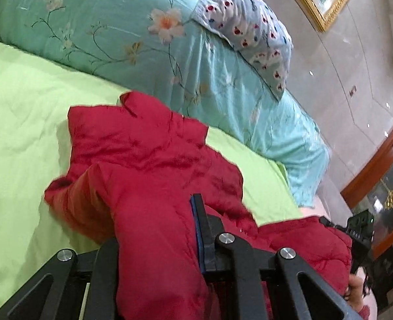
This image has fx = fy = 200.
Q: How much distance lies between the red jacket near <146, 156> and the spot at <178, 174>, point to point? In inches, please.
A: 2.9 in.
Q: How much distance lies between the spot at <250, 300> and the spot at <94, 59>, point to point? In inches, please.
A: 22.3 in.
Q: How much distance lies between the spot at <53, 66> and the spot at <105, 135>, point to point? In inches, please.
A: 11.6 in.
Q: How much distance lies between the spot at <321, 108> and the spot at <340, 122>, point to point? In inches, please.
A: 15.7 in.
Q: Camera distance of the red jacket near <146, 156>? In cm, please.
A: 34.6 cm.
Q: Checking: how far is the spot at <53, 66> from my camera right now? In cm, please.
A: 37.9 cm.
